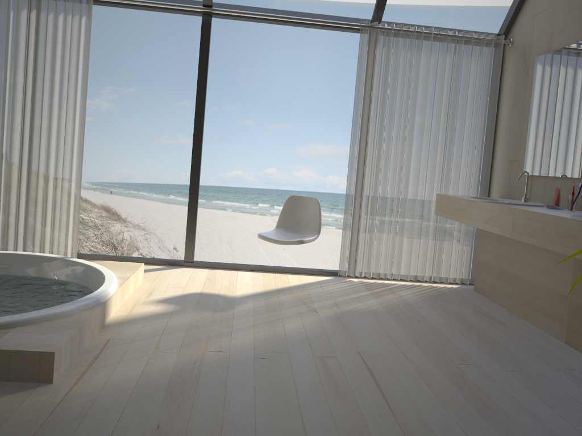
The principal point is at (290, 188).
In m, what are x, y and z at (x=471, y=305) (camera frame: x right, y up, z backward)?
(1.31, -0.86, -3.65)

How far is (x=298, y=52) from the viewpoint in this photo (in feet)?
46.7

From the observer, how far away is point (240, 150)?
1432 cm

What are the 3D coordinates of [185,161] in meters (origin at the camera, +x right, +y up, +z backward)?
(-2.96, 0.74, -14.07)

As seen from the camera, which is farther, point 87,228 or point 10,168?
point 87,228

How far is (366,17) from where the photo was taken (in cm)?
1408

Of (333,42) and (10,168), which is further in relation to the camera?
(333,42)

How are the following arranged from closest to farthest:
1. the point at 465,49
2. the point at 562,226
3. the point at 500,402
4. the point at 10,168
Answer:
the point at 500,402
the point at 562,226
the point at 10,168
the point at 465,49

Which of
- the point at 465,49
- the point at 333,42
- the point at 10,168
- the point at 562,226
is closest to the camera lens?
the point at 562,226

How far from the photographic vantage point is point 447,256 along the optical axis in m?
4.20

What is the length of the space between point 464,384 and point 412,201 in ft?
6.76

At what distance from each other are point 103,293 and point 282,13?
2.59 meters

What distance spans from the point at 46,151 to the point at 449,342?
3.21 meters

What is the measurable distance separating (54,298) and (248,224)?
11544 mm

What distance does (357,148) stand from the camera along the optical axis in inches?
160

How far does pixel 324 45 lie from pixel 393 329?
1228 centimetres

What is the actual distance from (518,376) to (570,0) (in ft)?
8.19

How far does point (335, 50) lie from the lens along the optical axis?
46.6 ft

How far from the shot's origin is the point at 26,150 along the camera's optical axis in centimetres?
390

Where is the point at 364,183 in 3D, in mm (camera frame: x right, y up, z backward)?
(603, 39, -4151)

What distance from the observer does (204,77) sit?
13.3ft

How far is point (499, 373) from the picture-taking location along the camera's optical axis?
2420 mm

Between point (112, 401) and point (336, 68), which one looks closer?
point (112, 401)
